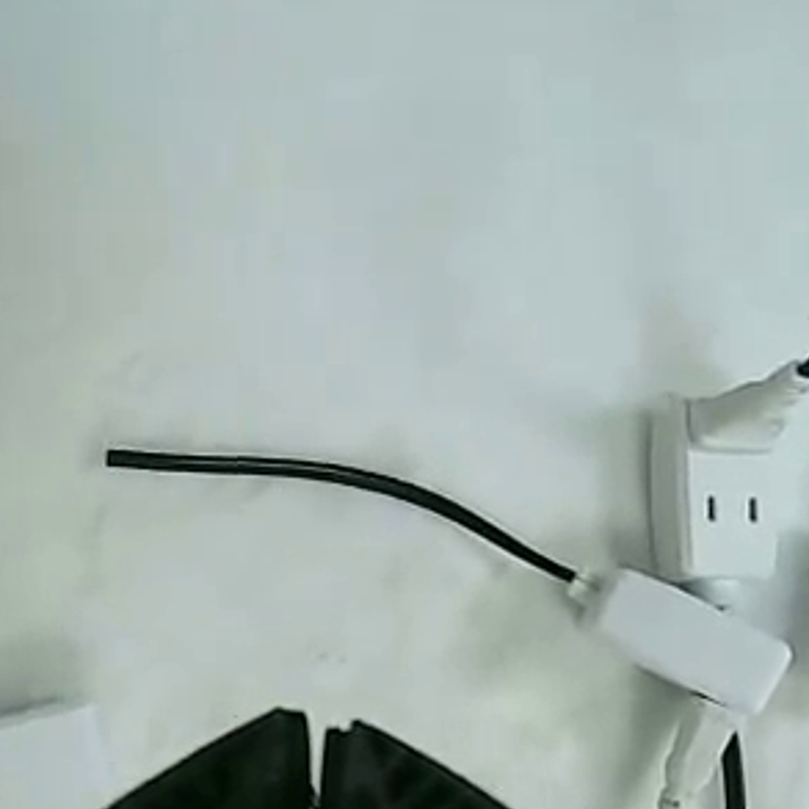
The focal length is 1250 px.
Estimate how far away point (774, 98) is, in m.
0.385
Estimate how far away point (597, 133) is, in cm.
37.4
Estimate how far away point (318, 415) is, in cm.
34.6
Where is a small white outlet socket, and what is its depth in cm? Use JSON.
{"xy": [716, 531], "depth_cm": 33.7}
